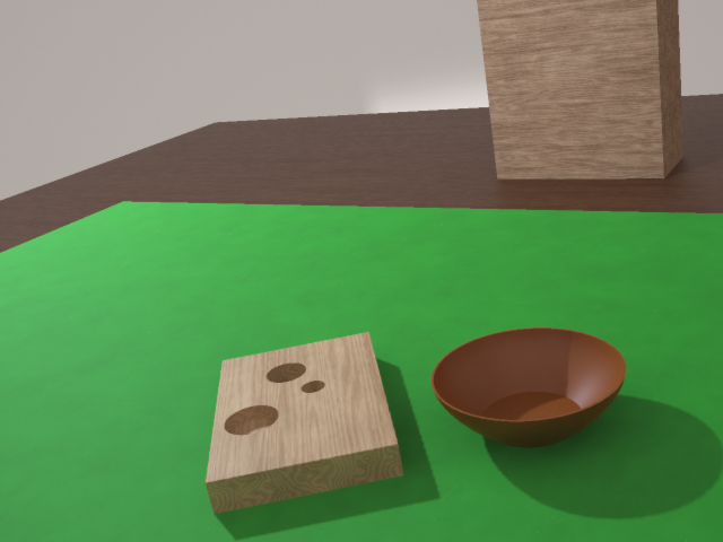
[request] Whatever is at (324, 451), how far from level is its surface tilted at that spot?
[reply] 0 deg.
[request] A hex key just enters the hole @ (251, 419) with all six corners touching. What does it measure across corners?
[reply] 49 millimeters.
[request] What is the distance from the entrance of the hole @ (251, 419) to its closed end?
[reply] 14 millimeters.
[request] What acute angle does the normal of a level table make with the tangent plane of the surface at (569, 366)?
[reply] 41 deg.
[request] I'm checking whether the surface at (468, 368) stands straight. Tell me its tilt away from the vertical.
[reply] 36 deg.
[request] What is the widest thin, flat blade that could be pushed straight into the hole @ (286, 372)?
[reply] 39 millimeters.
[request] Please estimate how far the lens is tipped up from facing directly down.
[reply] 70 deg.
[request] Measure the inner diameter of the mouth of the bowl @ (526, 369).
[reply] 155 millimeters.
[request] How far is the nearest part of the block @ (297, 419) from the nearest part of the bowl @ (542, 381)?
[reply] 41 millimeters.
